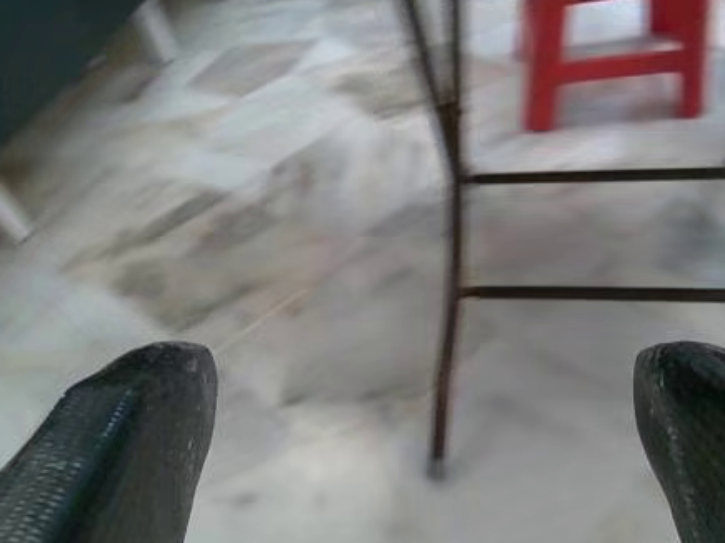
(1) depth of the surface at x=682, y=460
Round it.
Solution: About 8 centimetres from the camera.
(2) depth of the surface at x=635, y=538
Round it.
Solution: About 78 centimetres from the camera.
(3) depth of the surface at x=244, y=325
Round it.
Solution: About 112 centimetres from the camera.
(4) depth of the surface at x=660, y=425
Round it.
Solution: About 9 centimetres from the camera.
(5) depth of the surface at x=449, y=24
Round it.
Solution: About 75 centimetres from the camera.
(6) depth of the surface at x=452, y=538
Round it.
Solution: About 81 centimetres from the camera.
